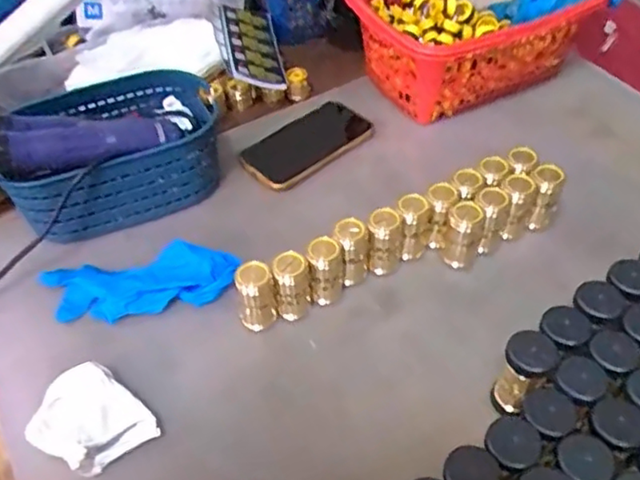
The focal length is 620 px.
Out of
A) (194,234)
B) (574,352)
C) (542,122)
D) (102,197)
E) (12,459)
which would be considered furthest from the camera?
(542,122)

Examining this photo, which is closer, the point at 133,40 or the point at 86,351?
the point at 86,351

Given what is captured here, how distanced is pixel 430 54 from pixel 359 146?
0.420ft

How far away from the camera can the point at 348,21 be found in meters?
0.841

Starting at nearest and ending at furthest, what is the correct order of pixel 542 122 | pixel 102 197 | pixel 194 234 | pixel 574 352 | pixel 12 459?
1. pixel 574 352
2. pixel 12 459
3. pixel 102 197
4. pixel 194 234
5. pixel 542 122

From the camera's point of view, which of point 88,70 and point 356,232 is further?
point 88,70

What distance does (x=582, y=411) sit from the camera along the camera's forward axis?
16.47 inches

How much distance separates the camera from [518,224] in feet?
2.005

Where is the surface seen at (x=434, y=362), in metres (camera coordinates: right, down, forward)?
(0.093, 0.100, 0.512)

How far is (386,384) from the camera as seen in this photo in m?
0.507

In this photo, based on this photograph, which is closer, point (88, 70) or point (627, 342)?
point (627, 342)

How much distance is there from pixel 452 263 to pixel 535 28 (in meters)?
0.281

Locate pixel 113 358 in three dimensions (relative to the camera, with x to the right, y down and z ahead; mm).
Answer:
(-175, 100, 523)

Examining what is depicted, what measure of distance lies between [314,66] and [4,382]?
23.68 inches

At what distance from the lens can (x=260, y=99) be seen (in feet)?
2.495

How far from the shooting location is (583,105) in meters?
0.764

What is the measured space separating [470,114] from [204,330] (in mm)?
423

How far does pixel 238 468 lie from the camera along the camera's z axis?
47.9 centimetres

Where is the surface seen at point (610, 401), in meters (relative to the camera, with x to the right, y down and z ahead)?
(0.195, 0.108, 0.423)

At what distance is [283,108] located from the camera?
2.532ft

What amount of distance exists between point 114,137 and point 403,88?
326 millimetres

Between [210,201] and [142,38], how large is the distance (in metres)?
0.205

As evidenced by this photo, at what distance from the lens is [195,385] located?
0.517m
